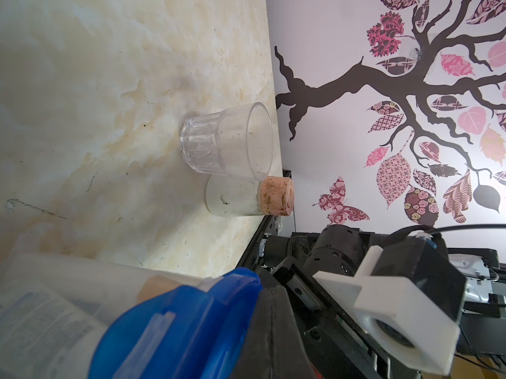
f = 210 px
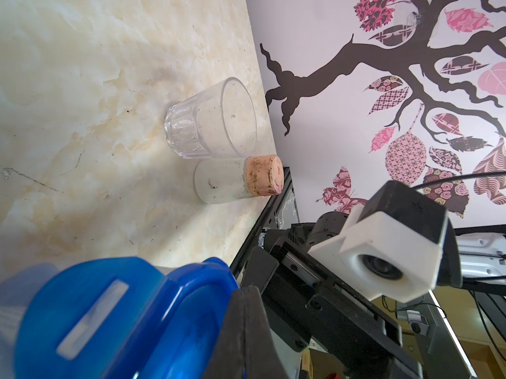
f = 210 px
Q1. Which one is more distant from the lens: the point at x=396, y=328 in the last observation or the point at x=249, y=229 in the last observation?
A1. The point at x=249, y=229 in the last observation

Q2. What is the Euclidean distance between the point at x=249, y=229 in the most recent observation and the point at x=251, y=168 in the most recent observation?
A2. 214 millimetres

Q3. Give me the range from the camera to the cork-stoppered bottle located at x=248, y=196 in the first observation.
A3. 278 millimetres

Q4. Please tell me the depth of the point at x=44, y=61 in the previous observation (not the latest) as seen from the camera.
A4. 142 millimetres

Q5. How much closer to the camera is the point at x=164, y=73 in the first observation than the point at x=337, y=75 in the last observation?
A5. 349 millimetres

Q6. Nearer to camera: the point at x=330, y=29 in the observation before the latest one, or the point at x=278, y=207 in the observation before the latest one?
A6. The point at x=278, y=207 in the observation before the latest one

